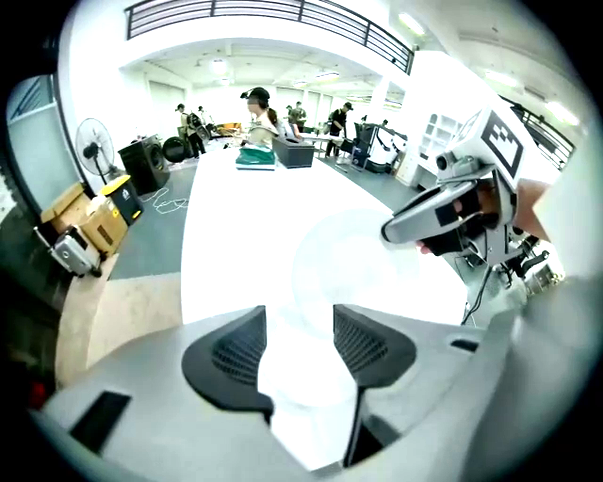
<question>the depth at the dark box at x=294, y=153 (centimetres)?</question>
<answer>The range from the camera to the dark box at x=294, y=153 is 51.6 cm.</answer>
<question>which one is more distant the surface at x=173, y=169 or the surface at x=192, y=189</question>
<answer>Between the surface at x=173, y=169 and the surface at x=192, y=189, the more distant from the lens is the surface at x=173, y=169.</answer>
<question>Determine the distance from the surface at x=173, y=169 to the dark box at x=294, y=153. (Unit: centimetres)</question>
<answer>The distance from the surface at x=173, y=169 to the dark box at x=294, y=153 is 326.0 cm.</answer>
